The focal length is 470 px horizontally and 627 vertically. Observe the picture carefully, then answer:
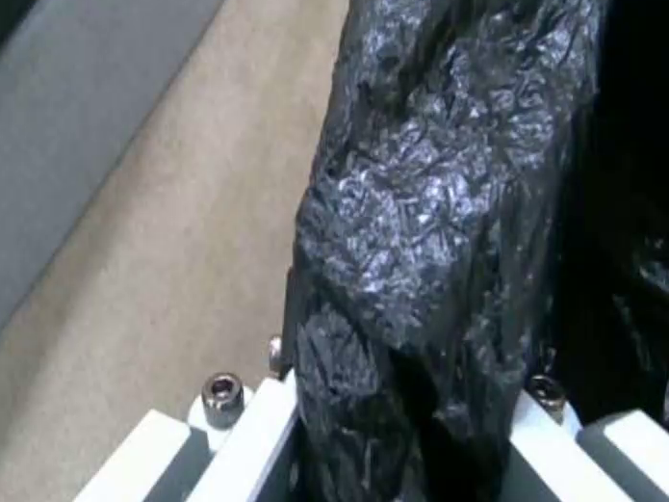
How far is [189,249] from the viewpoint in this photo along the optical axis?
0.540m

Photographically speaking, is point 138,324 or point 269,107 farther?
point 269,107

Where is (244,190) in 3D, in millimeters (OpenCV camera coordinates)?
(-110, -55, 564)

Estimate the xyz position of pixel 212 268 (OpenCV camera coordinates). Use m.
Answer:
(-0.138, 0.015, 0.527)

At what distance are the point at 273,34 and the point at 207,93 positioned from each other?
0.118 metres

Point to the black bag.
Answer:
(423,278)

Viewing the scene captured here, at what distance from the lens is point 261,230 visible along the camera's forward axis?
539 millimetres

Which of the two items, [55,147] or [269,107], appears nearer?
[55,147]

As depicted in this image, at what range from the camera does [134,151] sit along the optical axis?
0.607 m

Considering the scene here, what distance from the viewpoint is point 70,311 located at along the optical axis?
522 mm

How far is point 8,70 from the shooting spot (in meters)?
0.435

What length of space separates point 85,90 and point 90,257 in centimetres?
14.7

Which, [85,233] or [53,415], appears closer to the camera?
[53,415]

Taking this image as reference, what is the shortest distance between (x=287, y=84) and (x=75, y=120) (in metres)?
0.261

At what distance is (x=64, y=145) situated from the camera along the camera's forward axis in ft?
1.703

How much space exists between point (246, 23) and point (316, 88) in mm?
154

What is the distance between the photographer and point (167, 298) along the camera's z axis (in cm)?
51.8

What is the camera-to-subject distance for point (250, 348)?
0.486m
